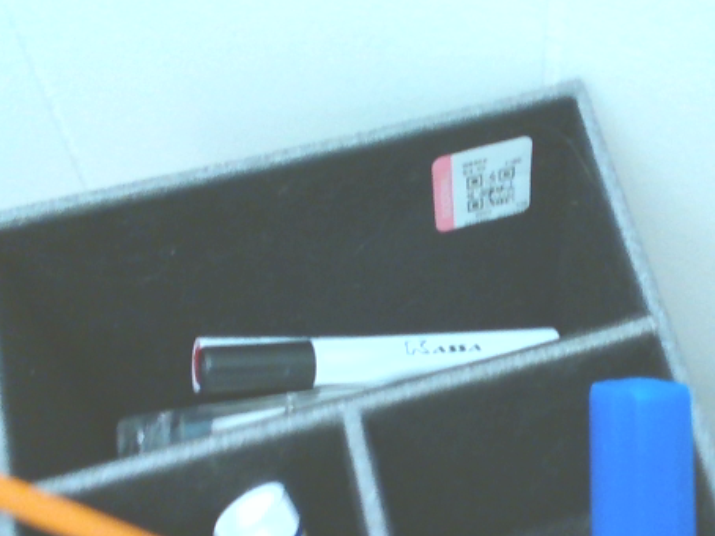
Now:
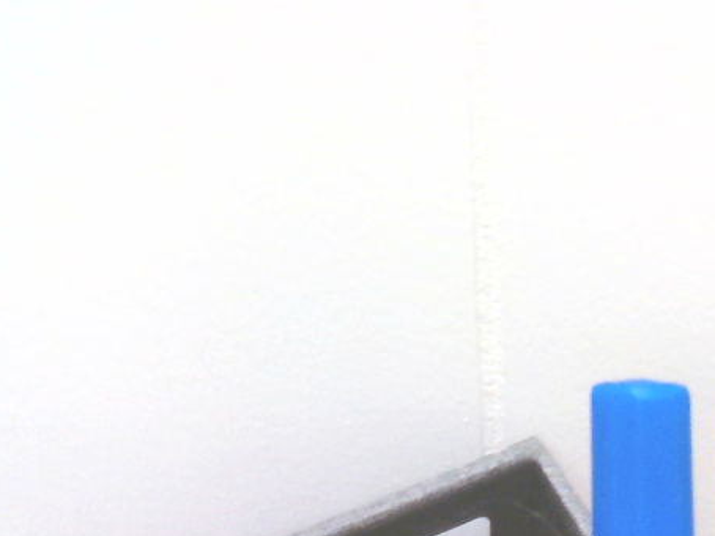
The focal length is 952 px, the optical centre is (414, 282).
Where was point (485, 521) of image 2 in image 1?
[528, 140]
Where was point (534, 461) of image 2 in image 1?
[573, 98]
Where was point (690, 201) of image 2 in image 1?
out of view
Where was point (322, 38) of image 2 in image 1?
out of view
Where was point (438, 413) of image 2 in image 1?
[506, 55]
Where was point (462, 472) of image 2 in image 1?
[515, 102]
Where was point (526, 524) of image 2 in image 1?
[561, 148]
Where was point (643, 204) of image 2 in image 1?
out of view
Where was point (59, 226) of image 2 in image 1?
out of view
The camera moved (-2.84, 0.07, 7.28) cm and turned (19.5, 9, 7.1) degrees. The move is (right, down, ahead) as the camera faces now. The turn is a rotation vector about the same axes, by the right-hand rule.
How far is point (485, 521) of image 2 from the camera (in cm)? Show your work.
Same point in image 1: (528, 140)
Lens distortion: small
Corrected for the turn = (528, 140) rotated by (-19.5, -9, -7.1) degrees = (379, 463)
Parallax in x = 379 - 485 = -106 px
Pixels from centre = 379 - 414 = -35 px
Depth = (focal length · move right - pixels from centre · move ahead) / parallax = (952 · (-2.84) - (-35) · 7.28) / (-106) = (-2703.68 - (-254.8)) / (-106) = -2448.88 / (-106) = 23.1 cm
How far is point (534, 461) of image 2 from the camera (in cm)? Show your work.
Same point in image 1: (573, 98)
Lens distortion: small
Corrected for the turn = (573, 98) rotated by (-19.5, -9, -7.1) degrees = (417, 417)
Parallax in x = 417 - 534 = -117 px
Pixels from centre = 417 - 414 = 3 px
Depth = (focal length · move right - pixels from centre · move ahead) / parallax = (952 · (-2.84) - 3 · 7.28) / (-117) = (-2703.68 - 21.84) / (-117) = -2725.52 / (-117) = 23.3 cm
